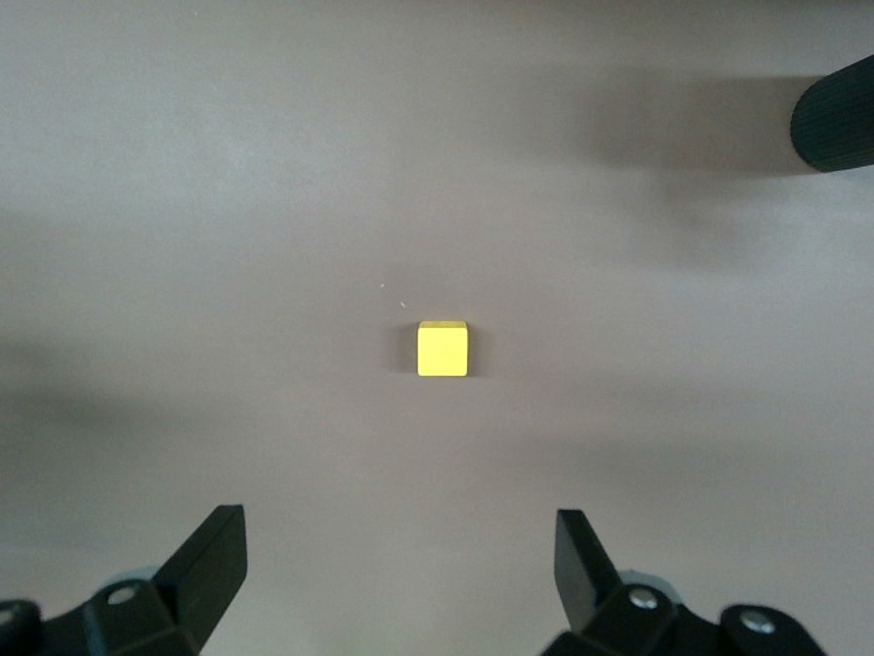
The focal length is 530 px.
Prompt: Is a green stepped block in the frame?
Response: No

